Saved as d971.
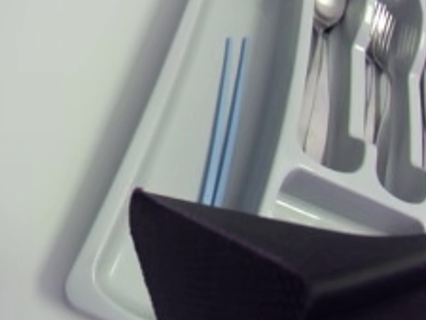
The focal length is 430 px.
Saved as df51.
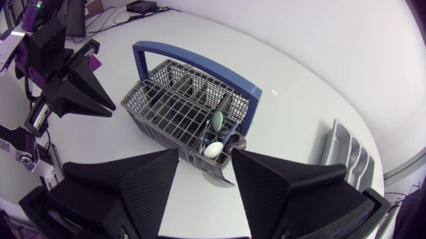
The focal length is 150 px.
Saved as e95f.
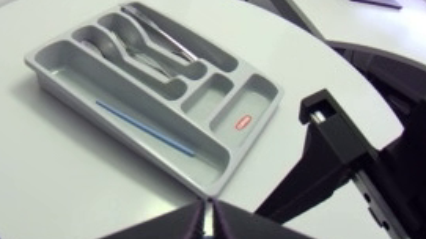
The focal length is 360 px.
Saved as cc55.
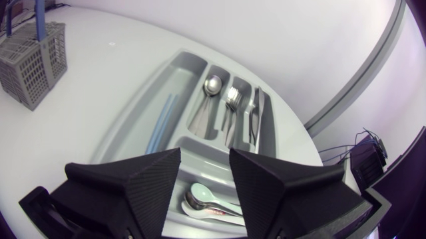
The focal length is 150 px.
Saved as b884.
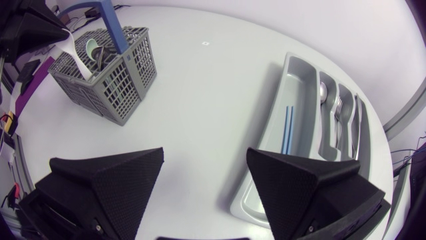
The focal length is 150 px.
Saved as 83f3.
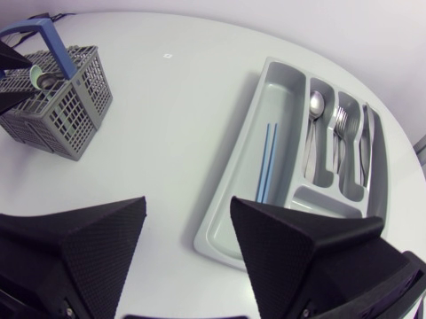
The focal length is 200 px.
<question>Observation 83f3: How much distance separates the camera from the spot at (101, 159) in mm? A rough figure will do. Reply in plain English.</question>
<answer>276 millimetres, roughly.</answer>
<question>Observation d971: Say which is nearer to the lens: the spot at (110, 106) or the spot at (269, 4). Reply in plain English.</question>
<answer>Going with the spot at (110, 106).</answer>
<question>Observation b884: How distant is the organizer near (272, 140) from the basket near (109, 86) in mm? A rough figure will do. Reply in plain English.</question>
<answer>Just about 274 millimetres.</answer>
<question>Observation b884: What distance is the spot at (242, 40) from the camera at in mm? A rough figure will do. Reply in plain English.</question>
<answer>I'd estimate 426 millimetres.</answer>
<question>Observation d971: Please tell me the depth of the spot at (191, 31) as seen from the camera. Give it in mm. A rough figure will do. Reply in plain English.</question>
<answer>272 millimetres, roughly.</answer>
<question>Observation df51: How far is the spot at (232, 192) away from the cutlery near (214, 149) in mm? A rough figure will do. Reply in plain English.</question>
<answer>Straight line: 163 millimetres.</answer>
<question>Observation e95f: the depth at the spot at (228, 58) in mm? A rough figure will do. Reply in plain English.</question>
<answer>The spot at (228, 58) sits about 648 millimetres away.</answer>
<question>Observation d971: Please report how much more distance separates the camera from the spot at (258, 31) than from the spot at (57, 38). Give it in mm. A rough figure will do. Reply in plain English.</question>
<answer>Around 60 millimetres, I think.</answer>
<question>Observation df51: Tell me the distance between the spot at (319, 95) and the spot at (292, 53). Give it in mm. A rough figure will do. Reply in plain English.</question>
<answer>Around 223 millimetres, point to point.</answer>
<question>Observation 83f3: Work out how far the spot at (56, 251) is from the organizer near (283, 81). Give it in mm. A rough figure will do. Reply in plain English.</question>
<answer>Straight line: 424 millimetres.</answer>
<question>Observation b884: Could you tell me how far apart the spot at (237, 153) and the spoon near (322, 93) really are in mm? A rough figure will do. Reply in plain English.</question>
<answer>Best guess: 263 millimetres.</answer>
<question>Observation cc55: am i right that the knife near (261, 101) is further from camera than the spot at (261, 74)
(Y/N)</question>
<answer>N</answer>
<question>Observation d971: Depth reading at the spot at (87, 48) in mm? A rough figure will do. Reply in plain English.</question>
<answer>I'd estimate 303 millimetres.</answer>
